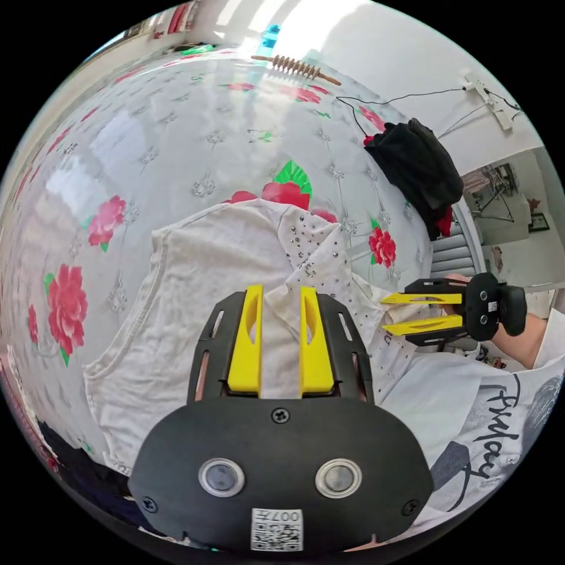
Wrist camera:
(1) the camera and the spot at column 232, row 158 more than 11 centimeters apart? Write 1 for yes and 0 for no.
Solution: 1
(2) how far away is the spot at column 352, row 221 from the spot at column 234, row 360
Give it in centimeters. Number only.
Solution: 34.0
(3) Report the depth value at the spot at column 234, row 360. Give it in centimeters. Number only.
Solution: 6.9
(4) Okay, the spot at column 352, row 221 versus the spot at column 255, row 230: which one's closer to the camera?
Solution: spot at column 255, row 230
(5) the depth at the spot at column 281, row 332? Give it in centimeters. Number only.
Solution: 23.7
(6) Let me know the depth of the spot at column 220, row 210. Give it in centimeters. Number only.
Solution: 21.8
(7) How far away from the viewer does the spot at column 152, row 286 sit? Give it in centimeters. Number only.
Solution: 19.6
